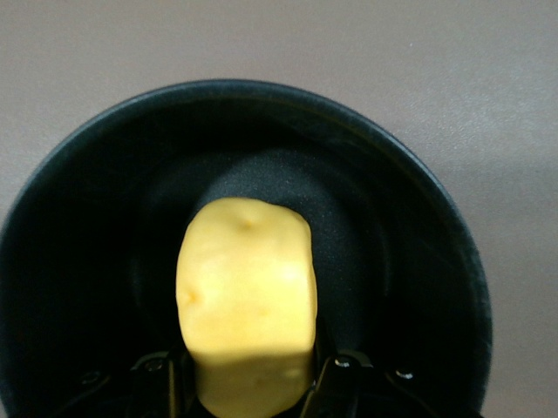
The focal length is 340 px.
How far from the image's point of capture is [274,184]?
0.616 feet

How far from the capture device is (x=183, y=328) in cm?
12.1

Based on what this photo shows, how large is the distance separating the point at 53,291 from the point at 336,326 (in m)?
0.141

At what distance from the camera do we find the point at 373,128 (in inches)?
3.99

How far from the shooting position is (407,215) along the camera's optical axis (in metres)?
0.148

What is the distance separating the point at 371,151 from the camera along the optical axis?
11.6 centimetres

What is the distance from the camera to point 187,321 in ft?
0.389

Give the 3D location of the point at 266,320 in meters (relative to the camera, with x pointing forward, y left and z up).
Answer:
(0.117, 0.005, -0.039)

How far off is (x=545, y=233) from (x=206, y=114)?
0.624 feet

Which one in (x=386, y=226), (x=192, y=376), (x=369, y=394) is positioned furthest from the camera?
(x=386, y=226)

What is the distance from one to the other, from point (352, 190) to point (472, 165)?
6.8 cm

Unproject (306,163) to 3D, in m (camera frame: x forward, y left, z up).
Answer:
(0.183, -0.014, 0.026)

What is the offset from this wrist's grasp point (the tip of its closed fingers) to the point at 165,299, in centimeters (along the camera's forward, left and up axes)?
(2.7, 5.5, 0.9)

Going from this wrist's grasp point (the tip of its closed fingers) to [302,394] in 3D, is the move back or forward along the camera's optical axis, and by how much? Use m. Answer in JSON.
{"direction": "back", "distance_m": 0.039}

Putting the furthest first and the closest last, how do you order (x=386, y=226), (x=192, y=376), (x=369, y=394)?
(x=386, y=226), (x=192, y=376), (x=369, y=394)

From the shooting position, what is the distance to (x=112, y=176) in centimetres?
14.4

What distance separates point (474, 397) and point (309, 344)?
2.19 inches

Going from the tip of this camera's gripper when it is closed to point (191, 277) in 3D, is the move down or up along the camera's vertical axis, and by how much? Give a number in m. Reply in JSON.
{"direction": "up", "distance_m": 0.036}

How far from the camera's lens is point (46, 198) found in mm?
119

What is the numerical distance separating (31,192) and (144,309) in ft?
0.319

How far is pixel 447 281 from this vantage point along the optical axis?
0.125m

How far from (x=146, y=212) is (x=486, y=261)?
19.0 cm

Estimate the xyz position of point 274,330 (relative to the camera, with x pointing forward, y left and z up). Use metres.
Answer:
(0.118, 0.002, -0.042)

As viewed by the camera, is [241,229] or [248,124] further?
[248,124]

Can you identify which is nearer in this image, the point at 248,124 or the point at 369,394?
the point at 369,394

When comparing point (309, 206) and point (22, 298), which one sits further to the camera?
point (309, 206)

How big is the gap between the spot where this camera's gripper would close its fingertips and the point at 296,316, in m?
0.053
